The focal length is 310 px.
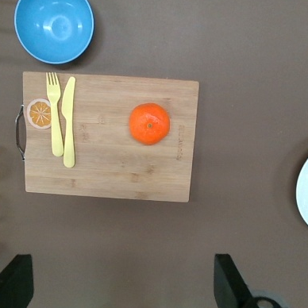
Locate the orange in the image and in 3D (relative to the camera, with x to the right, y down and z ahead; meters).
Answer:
[149,124], at (-0.008, -0.051, 0.529)

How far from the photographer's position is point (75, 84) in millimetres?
569

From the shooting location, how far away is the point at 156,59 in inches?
22.56

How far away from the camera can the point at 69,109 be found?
0.576m

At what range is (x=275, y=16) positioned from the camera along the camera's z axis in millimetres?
560

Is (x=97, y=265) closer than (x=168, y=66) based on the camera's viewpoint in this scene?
No

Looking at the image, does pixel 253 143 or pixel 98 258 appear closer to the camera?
pixel 253 143

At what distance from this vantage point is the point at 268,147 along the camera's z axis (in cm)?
61.5

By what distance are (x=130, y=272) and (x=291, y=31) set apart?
58.0 centimetres

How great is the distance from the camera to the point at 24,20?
20.32 inches

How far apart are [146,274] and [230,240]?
19.4cm

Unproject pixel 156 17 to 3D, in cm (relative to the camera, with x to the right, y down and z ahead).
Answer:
(0.3, -25.0, 55.7)

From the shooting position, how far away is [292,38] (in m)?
0.569

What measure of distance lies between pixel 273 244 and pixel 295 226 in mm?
61

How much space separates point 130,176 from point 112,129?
0.328ft

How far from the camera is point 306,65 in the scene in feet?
1.904

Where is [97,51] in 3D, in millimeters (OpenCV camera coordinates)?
(-107, -193, 568)

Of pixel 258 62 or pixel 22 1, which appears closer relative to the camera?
pixel 22 1
